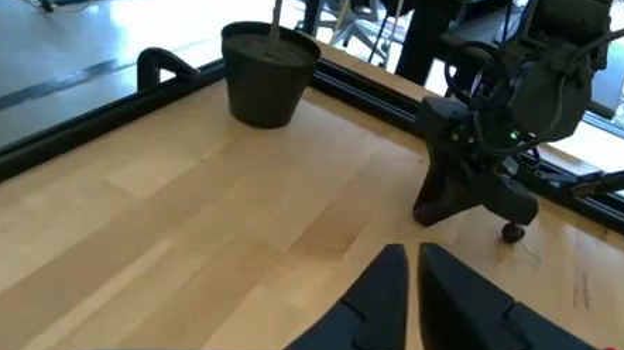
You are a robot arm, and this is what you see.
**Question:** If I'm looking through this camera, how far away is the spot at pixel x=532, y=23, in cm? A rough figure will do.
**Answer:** 40 cm

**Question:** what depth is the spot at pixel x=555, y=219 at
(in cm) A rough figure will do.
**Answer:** 58 cm

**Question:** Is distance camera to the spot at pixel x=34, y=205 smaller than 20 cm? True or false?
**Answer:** false

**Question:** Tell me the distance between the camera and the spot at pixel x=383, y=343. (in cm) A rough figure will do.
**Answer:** 6 cm

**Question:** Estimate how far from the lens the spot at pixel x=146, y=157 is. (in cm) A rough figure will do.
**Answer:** 50 cm

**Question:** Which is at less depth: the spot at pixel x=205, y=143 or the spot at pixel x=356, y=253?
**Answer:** the spot at pixel x=356, y=253

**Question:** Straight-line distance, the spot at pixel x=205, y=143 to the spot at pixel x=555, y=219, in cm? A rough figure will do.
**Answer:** 46 cm

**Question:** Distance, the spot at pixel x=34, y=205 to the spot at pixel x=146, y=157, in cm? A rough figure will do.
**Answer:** 11 cm

